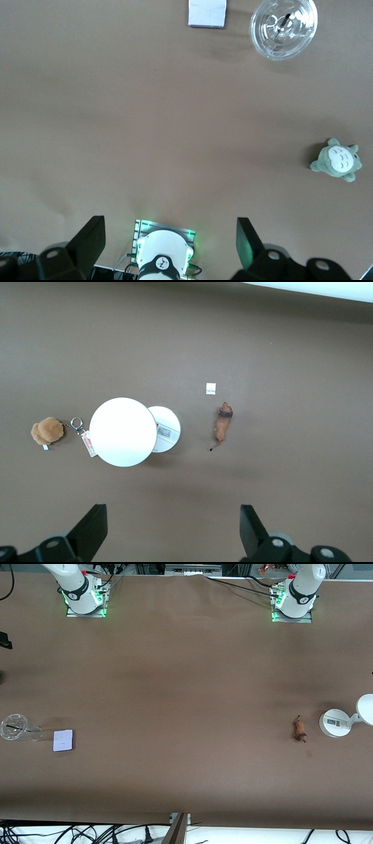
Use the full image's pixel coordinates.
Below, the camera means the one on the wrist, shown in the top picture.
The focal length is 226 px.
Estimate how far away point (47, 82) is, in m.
0.556
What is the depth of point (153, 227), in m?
0.729
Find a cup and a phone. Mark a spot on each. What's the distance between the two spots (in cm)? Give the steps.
Cup: at (283, 26), depth: about 34.3 cm
Phone: at (207, 12), depth: about 45.4 cm
Gap in the image plane: about 13.8 cm
Depth gap = 45.4 - 34.3 = 11.1 cm
Distance = sqrt(gap in the image plane^2 + depth gap^2) = sqrt(13.8^2 + 11.1^2) = 17.7 cm
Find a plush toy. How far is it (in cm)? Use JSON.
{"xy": [336, 160], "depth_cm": 51.3}
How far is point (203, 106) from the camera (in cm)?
55.0
